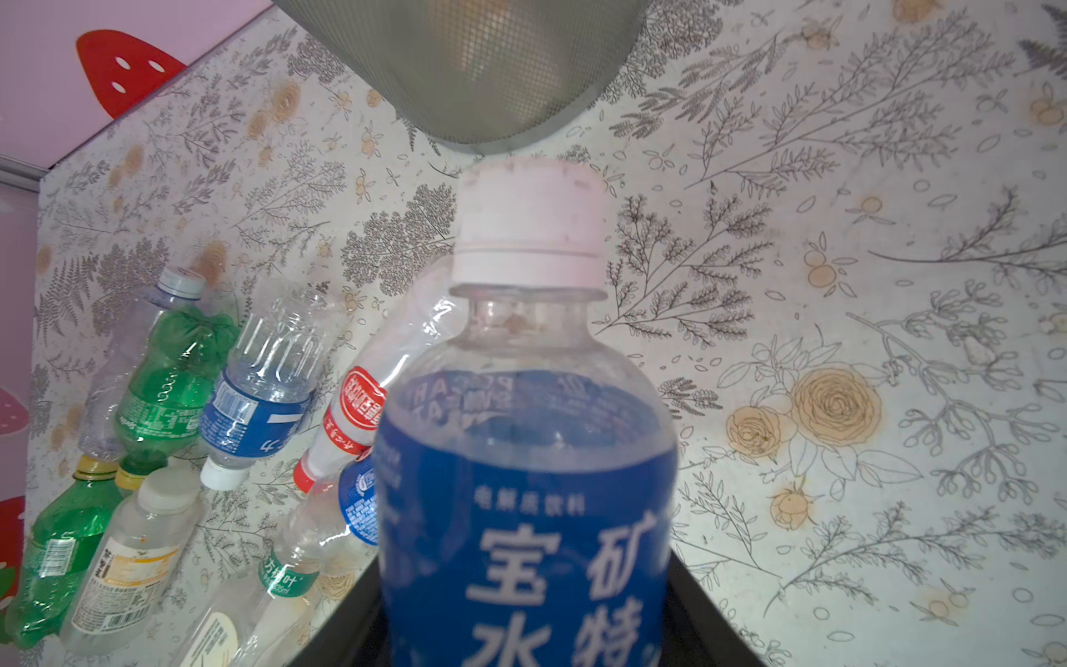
Is the 0.05 m finger gap wide enough to fit the white cap at (x=528, y=204)?
=> yes
Does the blue-labelled bottle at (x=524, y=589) need to move down or up in the image so that it reaches the white cap at (x=528, y=204)?
=> up
